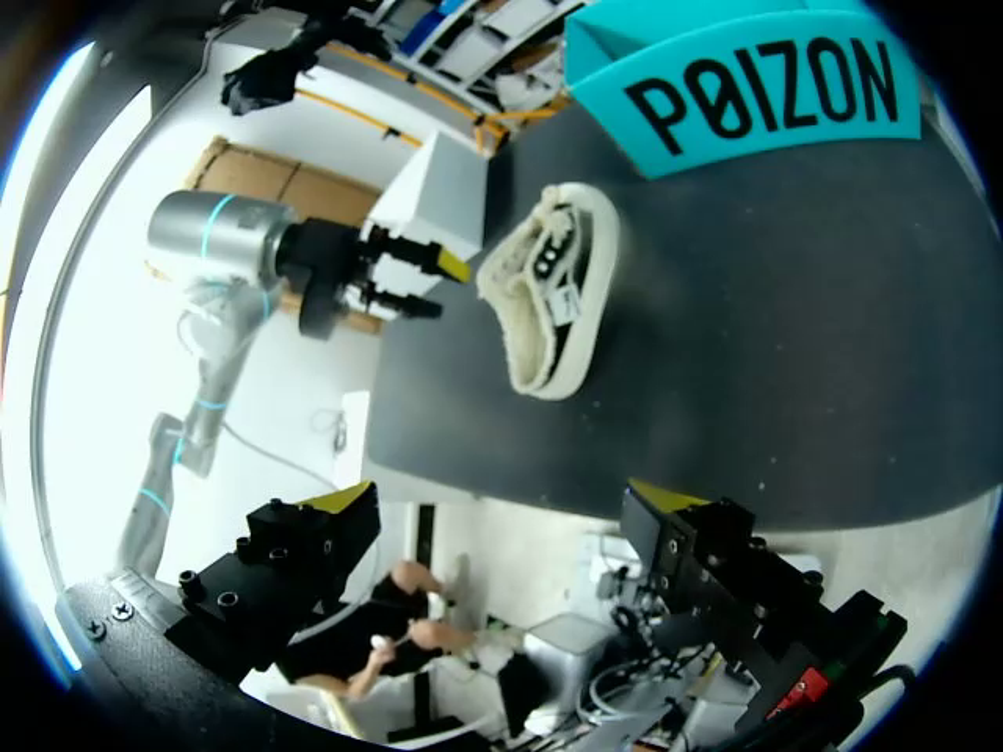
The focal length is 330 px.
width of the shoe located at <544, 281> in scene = 14.1cm
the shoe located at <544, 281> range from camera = 30.0cm
